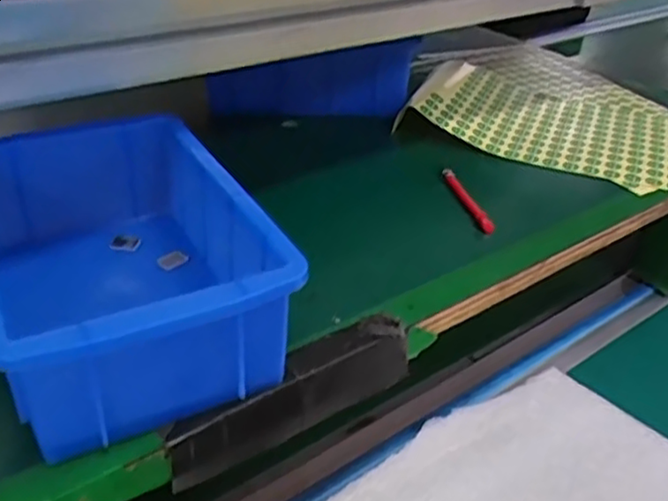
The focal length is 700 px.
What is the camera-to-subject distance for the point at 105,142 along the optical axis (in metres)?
0.316

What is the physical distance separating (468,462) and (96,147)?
23.8 centimetres

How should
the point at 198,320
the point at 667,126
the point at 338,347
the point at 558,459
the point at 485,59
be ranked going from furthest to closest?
the point at 485,59 → the point at 667,126 → the point at 558,459 → the point at 338,347 → the point at 198,320

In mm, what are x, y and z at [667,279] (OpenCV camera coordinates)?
(241, 21, 499)

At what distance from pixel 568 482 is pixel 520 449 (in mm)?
29

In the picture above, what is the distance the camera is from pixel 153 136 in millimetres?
320

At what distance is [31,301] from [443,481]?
0.210m

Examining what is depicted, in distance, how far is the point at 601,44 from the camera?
1.114 meters

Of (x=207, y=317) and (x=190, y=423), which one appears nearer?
(x=207, y=317)

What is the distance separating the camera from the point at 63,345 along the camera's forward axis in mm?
194

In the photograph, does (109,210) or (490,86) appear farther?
(490,86)

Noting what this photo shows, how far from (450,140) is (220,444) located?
25.7 cm

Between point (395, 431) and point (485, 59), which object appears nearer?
point (395, 431)

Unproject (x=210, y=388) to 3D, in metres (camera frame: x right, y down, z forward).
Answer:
(-0.042, 0.047, 0.239)

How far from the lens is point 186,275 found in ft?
0.999

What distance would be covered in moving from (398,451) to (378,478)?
0.072 ft

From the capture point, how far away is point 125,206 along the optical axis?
0.328 m

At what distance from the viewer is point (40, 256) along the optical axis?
30.9 centimetres

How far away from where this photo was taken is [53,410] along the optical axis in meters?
0.212

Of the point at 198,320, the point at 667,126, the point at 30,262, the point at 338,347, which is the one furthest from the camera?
the point at 667,126

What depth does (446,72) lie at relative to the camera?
1.679 ft

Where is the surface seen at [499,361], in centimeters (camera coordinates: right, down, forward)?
(10.5, 7.0, 43.8)

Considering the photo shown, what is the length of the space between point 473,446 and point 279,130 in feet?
0.767
